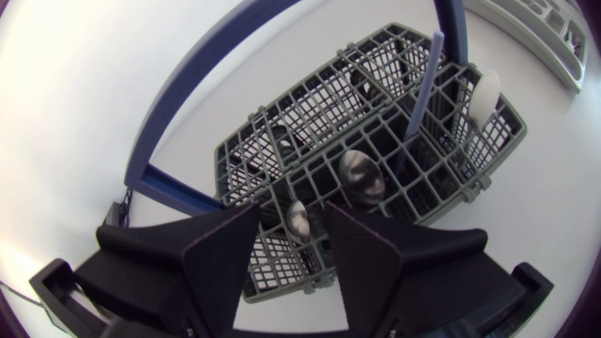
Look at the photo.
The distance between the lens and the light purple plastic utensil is 94 mm.
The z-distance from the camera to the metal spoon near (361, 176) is 99 mm.
